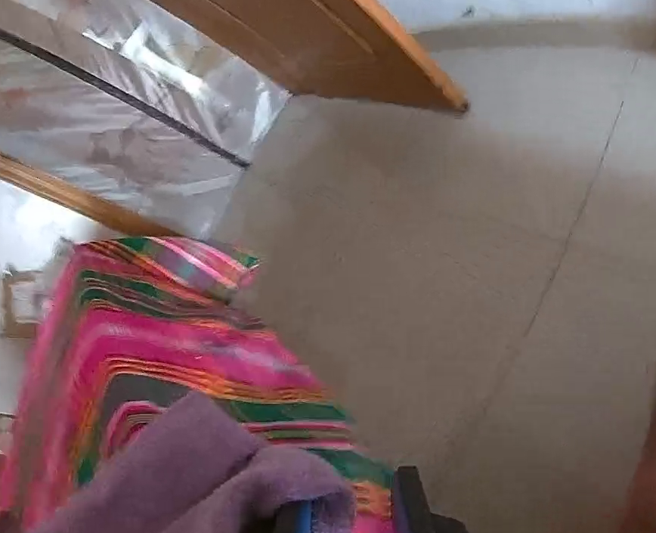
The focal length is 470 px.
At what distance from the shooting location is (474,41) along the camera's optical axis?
1.270 m

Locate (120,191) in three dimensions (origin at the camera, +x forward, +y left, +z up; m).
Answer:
(1.731, 0.830, 0.331)

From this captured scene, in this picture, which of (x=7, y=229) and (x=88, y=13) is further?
(x=88, y=13)

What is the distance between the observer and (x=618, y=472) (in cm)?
60.1

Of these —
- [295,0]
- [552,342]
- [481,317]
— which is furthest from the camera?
[295,0]

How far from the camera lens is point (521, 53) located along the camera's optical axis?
1148 millimetres

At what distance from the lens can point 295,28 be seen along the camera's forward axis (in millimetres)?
1281

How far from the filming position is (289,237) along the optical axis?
5.103 feet

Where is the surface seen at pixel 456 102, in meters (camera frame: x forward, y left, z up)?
(1.184, -0.337, 0.461)

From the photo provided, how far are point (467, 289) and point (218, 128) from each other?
55.17 inches

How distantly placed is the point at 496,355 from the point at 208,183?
1490 mm

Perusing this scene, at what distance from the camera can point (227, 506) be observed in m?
0.095

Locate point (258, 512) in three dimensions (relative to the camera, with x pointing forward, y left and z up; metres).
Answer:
(0.092, 0.016, -0.054)

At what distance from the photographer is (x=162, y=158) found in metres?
1.821

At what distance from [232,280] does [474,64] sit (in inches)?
39.37

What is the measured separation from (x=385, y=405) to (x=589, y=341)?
0.478 metres

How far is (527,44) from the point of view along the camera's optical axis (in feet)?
3.736

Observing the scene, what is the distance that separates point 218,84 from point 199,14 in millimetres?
391

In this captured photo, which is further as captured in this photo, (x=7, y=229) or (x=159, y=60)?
(x=159, y=60)

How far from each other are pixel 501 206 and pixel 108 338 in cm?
90.0

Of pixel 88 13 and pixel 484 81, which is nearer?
pixel 484 81

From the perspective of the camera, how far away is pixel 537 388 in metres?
0.774

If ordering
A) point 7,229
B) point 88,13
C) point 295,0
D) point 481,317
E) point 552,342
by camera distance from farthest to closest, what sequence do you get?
point 88,13 > point 7,229 > point 295,0 > point 481,317 > point 552,342
